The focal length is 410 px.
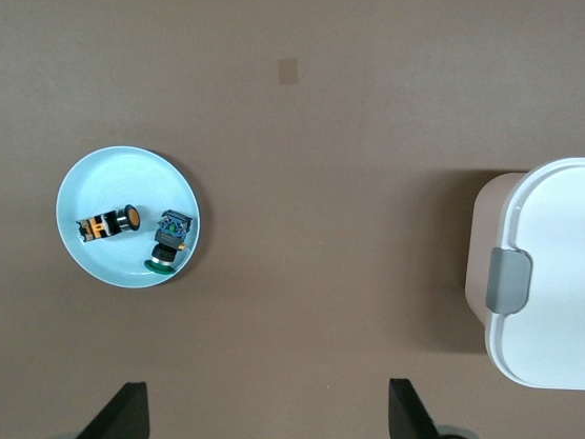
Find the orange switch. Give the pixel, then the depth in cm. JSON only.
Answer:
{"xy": [108, 223], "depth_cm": 50.6}

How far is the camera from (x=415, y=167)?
524 mm

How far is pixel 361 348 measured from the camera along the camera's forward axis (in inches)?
22.39

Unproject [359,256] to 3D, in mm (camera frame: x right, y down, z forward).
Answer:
(90, 50, 546)

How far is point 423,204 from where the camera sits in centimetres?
53.2

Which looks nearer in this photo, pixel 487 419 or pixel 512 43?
pixel 512 43

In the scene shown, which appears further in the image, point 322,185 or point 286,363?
point 286,363

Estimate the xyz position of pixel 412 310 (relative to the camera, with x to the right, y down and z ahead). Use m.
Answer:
(0.167, 0.125, 0.557)

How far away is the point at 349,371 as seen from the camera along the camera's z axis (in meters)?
0.575

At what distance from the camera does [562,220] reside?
375 millimetres

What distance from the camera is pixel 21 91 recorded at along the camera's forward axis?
51.8cm

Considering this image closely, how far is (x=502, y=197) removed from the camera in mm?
404

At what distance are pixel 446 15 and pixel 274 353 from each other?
490 mm

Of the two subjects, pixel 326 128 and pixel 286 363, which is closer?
pixel 326 128

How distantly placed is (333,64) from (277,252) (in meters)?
0.247

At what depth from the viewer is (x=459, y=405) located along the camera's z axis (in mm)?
581

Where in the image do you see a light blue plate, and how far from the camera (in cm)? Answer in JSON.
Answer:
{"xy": [74, 182], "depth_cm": 52.7}

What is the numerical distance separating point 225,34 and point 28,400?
59.1 cm

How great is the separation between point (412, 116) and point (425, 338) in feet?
0.993
